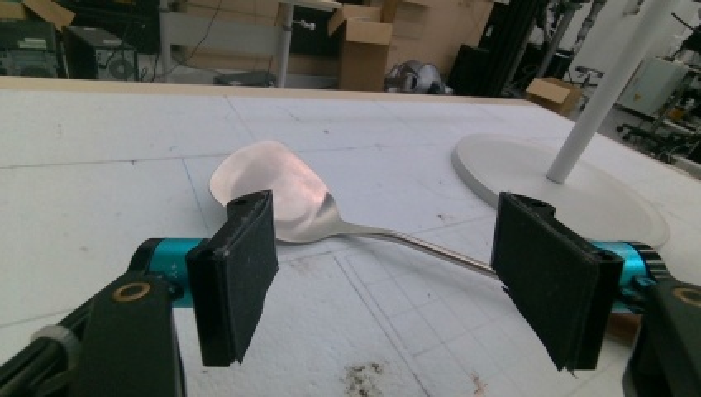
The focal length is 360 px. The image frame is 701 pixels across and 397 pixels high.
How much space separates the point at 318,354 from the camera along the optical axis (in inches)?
6.50

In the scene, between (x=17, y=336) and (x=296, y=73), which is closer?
(x=17, y=336)

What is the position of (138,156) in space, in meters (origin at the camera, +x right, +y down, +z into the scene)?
(-0.159, -0.032, 0.267)

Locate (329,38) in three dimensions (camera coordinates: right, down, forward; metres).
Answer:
(-0.152, -1.160, 2.602)

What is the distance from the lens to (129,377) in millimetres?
46

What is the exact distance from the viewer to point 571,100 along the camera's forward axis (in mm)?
2843

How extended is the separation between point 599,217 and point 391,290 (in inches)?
9.22

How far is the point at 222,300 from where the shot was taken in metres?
0.069

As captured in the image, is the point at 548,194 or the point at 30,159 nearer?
the point at 30,159

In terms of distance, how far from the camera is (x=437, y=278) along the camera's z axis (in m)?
0.225

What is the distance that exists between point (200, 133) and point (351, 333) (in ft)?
0.756

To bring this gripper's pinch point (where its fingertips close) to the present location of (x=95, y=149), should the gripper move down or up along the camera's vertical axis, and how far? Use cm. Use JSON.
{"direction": "up", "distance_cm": 4.4}

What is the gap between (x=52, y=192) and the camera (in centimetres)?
21.6

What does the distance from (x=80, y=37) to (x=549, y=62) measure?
3948 millimetres

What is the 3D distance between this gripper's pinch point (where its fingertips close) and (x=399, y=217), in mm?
161

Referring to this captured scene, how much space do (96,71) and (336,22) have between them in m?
1.522

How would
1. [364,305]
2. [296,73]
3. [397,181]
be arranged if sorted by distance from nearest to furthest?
[364,305] → [397,181] → [296,73]

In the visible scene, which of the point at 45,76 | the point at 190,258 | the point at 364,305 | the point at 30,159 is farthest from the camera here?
the point at 45,76

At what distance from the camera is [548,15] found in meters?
3.483

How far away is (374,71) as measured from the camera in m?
2.338

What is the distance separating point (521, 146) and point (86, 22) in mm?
2755

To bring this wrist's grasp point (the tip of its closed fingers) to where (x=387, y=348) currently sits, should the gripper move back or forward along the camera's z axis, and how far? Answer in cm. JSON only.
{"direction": "forward", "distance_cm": 6.2}

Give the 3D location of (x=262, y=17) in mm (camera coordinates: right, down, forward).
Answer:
(-522, -1066, 2101)

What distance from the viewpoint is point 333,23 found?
2442 mm

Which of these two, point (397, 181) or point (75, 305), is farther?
point (397, 181)

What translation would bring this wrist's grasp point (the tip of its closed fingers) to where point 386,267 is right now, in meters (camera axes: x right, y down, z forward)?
(0.012, 0.035, 0.110)

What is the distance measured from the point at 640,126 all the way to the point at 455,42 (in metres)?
2.167
